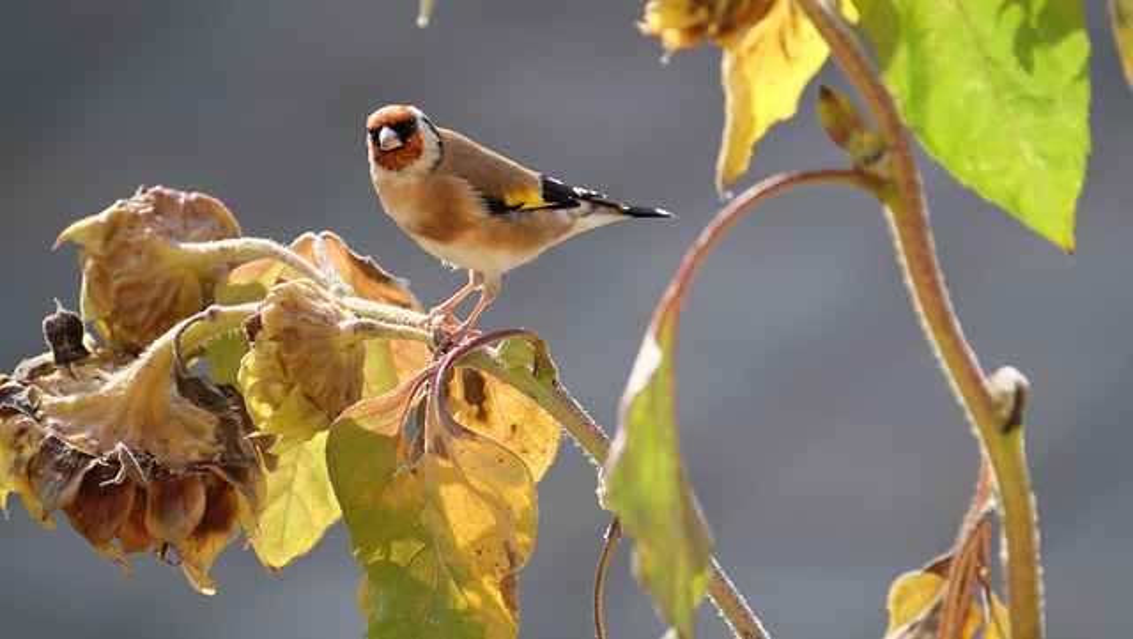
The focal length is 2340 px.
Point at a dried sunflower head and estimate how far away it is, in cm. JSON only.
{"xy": [149, 262], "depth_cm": 84.4}
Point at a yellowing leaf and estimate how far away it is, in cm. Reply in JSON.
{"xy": [296, 505], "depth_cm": 88.6}
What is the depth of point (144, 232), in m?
0.85
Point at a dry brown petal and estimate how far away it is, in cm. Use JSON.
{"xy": [101, 505], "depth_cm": 76.8}
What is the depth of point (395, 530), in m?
0.76
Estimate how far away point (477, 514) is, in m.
0.76
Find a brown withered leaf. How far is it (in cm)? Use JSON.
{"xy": [356, 269], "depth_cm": 87.6}
